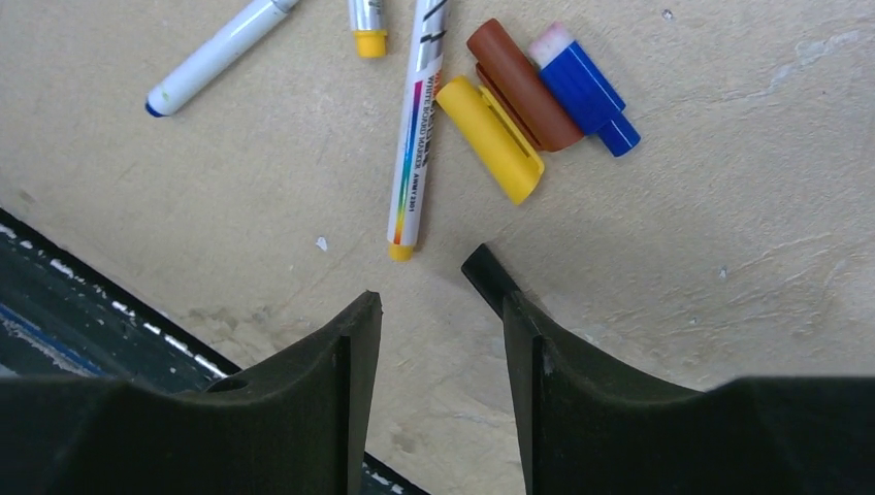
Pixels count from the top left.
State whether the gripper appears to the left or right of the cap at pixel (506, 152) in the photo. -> Left
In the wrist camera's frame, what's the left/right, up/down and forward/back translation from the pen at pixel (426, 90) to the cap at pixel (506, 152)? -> Right by 2.4cm, down by 1.8cm, forward by 0.1cm
